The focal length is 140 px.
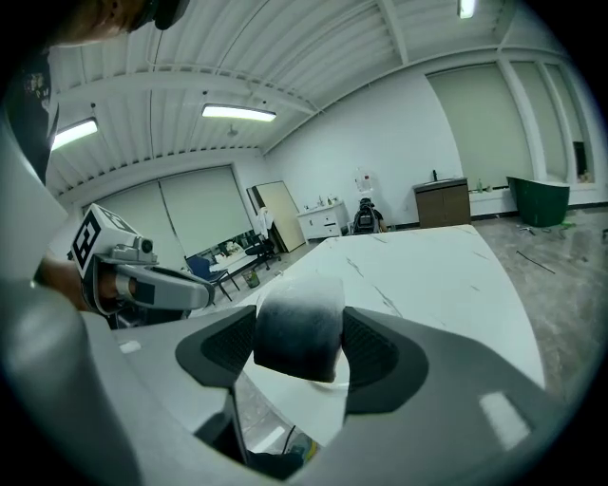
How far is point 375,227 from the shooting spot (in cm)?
172.5

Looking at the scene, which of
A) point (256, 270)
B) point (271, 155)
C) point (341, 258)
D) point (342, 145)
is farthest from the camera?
point (271, 155)

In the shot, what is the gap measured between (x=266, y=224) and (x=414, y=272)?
2887 millimetres

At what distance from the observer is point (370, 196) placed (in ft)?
7.78

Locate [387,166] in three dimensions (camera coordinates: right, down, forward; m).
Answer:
(1.534, -1.308, 2.228)

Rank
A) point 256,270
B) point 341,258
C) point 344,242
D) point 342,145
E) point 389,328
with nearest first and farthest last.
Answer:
point 389,328 → point 341,258 → point 344,242 → point 342,145 → point 256,270

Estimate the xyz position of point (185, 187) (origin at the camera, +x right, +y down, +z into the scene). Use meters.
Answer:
(-2.658, -1.158, 2.624)

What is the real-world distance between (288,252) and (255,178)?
2.20 m

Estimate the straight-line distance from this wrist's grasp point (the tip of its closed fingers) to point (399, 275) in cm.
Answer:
34.7

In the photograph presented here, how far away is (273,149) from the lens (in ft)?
12.11

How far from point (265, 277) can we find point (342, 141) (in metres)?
3.06

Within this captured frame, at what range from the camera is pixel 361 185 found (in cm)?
243.6

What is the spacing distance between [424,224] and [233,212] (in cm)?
401.0

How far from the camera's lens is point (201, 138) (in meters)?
2.18

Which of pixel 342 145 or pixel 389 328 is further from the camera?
pixel 342 145

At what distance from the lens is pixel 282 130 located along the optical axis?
304.1cm

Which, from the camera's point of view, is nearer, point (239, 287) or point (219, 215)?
point (239, 287)

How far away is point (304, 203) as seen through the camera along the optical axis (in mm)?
3790

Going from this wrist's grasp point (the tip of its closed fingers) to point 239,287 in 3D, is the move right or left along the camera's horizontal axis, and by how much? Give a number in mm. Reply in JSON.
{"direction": "left", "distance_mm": 1188}

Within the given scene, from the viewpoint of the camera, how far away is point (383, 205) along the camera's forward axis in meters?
2.55

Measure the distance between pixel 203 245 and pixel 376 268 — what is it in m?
3.52

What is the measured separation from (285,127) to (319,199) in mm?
1988

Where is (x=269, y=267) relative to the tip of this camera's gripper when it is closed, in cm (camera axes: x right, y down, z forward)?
(-70.6, 56.4, 287.2)

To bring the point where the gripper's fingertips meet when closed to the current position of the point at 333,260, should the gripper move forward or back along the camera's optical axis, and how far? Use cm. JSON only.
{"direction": "forward", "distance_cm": 44.2}

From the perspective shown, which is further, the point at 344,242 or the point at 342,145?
the point at 342,145

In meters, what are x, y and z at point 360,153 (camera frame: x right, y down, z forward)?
(1.113, -1.642, 2.416)

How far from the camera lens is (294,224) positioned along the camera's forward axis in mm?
3841
